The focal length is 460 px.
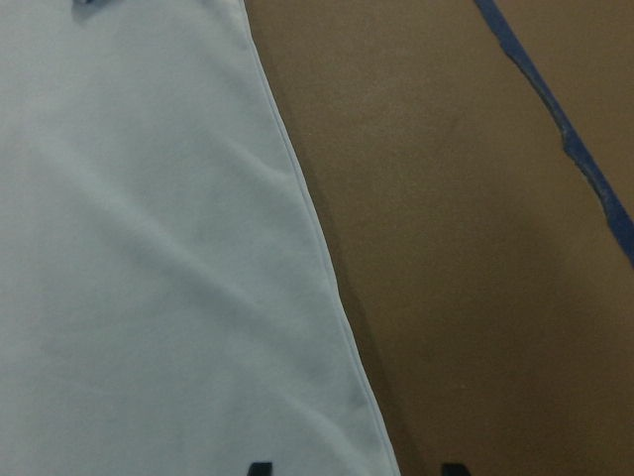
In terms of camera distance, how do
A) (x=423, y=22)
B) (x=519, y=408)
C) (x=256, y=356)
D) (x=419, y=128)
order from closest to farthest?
1. (x=519, y=408)
2. (x=256, y=356)
3. (x=419, y=128)
4. (x=423, y=22)

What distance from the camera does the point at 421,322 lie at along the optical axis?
193 millimetres

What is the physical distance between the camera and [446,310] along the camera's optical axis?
193 mm

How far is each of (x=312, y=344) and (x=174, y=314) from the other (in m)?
0.066

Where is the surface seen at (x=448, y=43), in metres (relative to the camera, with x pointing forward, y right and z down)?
(0.249, 0.071, -0.105)

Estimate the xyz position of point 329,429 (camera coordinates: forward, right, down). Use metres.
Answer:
(0.181, 0.004, 0.076)

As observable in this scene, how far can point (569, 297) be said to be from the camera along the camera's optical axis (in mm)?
187

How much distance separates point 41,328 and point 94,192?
7.4 cm

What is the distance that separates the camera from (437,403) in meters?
0.179

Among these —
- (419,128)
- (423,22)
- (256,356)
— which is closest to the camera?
(256,356)

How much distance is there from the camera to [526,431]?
17.1 cm

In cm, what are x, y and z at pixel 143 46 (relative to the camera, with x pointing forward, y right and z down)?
(28.7, -11.0, -11.9)

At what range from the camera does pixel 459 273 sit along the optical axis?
0.650ft

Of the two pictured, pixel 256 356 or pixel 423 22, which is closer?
pixel 256 356

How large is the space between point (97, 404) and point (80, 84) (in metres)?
0.193

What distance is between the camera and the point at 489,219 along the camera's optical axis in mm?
206

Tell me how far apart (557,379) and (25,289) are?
0.247 m

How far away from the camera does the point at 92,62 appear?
28.8 cm

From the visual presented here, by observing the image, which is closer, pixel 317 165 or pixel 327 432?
pixel 327 432

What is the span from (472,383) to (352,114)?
5.61 inches

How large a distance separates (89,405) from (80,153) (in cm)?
13.9

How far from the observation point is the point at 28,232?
243mm

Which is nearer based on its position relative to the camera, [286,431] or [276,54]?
[286,431]
